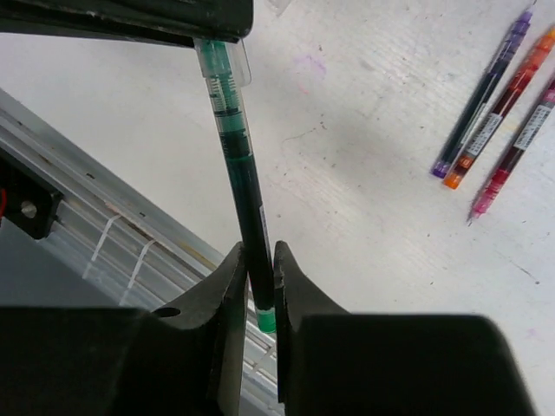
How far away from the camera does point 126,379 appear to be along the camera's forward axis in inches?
1.37

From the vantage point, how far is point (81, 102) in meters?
0.321

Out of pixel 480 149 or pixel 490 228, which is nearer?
pixel 480 149

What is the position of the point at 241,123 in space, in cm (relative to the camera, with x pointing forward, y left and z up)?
(10.2, 1.1, 2.7)

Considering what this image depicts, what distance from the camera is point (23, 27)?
0.079 m

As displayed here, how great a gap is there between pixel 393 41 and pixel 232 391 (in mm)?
247

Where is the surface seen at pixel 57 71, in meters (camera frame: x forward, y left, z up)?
(0.318, 0.208, 0.134)

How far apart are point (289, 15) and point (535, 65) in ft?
0.560

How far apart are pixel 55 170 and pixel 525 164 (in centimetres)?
43.4

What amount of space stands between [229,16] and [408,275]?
262mm

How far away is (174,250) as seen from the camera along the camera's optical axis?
35.5cm

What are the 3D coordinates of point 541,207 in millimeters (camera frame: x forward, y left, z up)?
(248, -195, 4)

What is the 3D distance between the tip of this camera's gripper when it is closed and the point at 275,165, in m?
0.153

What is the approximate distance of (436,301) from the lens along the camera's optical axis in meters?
0.291

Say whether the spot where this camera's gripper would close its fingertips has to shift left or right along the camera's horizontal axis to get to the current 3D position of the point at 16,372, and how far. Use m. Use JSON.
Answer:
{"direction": "left", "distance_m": 0.018}

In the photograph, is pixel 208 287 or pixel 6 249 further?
pixel 6 249

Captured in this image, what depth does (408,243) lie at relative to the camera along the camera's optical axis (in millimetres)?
282

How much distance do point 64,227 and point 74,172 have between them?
0.069 m

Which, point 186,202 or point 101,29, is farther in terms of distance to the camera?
point 186,202

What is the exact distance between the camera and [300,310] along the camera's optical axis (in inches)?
3.08

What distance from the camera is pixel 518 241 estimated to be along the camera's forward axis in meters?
0.260

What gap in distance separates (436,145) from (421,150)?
1.1 cm

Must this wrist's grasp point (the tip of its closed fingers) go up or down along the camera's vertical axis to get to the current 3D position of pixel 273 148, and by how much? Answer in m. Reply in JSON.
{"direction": "up", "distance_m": 0.071}

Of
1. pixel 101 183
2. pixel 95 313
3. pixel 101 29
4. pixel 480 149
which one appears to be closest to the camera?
pixel 95 313

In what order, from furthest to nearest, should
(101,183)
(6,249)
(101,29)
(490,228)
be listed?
1. (6,249)
2. (101,183)
3. (490,228)
4. (101,29)

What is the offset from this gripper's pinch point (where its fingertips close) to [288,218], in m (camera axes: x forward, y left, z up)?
(0.154, -0.016, 0.011)

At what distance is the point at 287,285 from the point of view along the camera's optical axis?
0.096 metres
